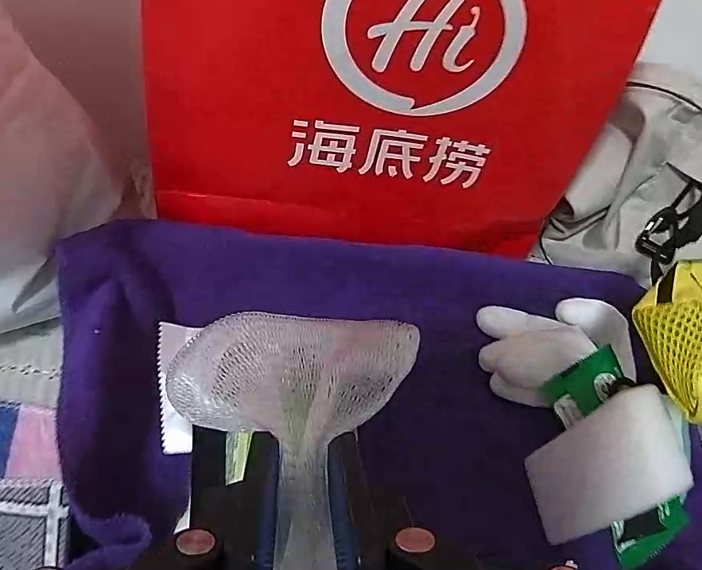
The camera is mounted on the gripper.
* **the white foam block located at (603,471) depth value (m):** 0.180
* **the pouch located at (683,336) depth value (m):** 0.164
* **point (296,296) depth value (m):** 0.250
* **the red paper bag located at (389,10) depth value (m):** 0.169
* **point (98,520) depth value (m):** 0.141
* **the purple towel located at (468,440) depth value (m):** 0.234
